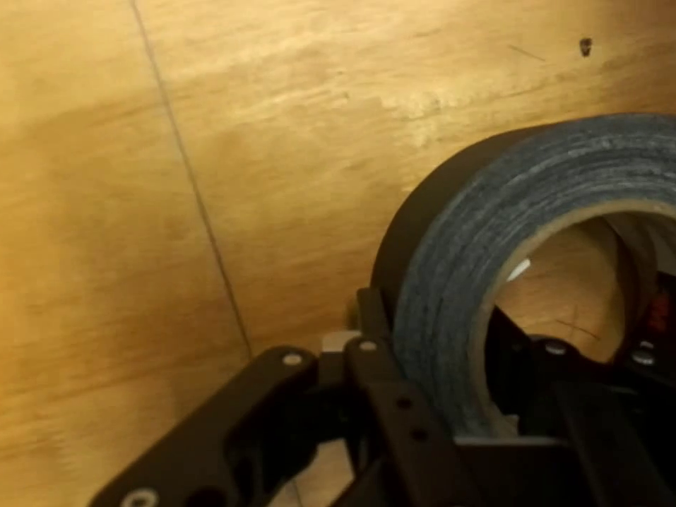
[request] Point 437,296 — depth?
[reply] About 13.4 centimetres
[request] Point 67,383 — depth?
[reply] About 18.5 centimetres
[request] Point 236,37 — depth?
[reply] About 16.7 centimetres
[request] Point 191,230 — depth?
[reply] About 17.8 centimetres
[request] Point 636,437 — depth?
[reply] About 9.0 centimetres
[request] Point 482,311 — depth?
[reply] About 13.5 centimetres
